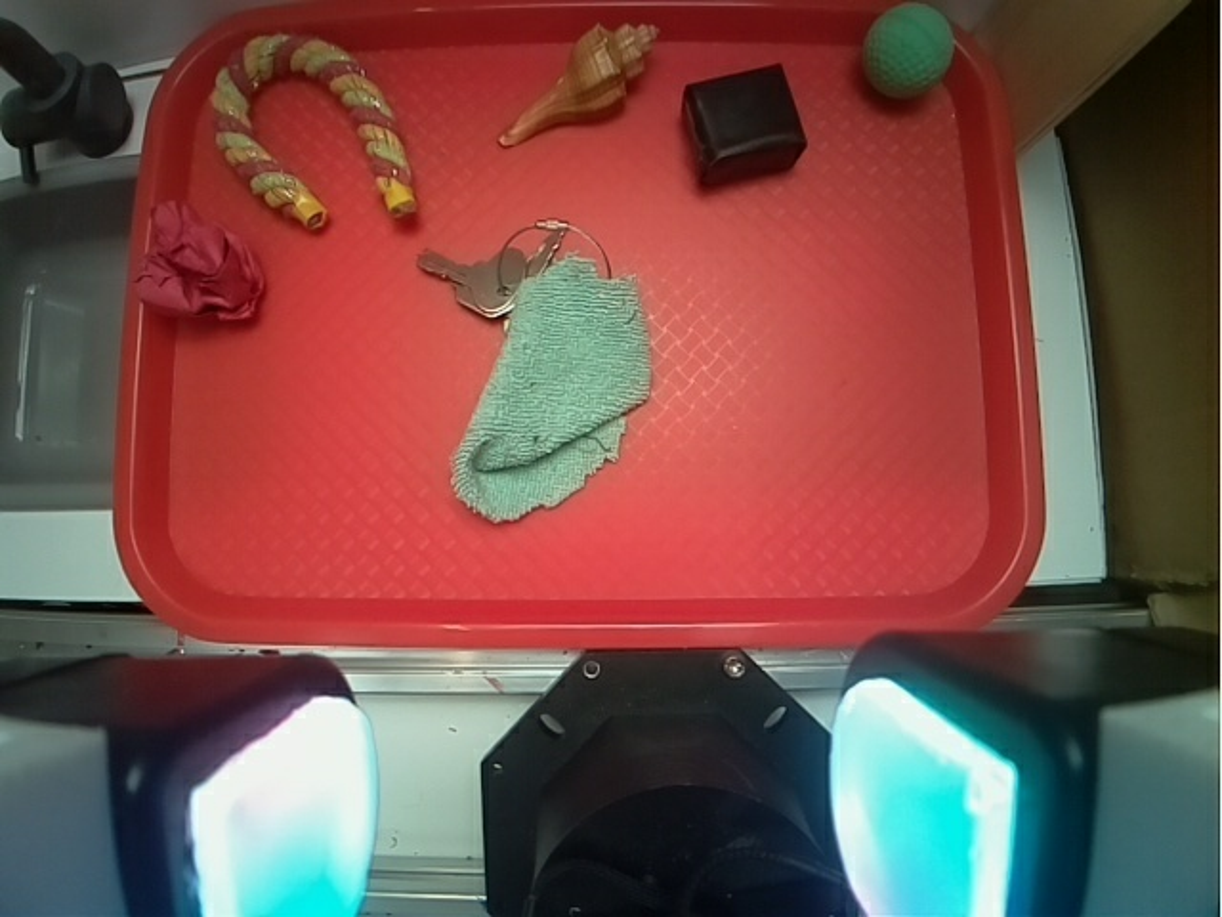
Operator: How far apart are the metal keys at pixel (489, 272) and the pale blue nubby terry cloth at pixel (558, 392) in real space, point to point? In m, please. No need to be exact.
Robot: approx. 0.07 m
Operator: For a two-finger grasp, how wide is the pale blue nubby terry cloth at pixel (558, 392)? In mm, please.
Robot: approx. 66 mm
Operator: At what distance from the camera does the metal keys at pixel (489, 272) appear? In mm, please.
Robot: approx. 304 mm
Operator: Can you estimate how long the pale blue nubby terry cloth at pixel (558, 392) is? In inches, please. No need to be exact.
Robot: approx. 5 in
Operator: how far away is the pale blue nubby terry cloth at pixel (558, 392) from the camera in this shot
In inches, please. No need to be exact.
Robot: approx. 12 in
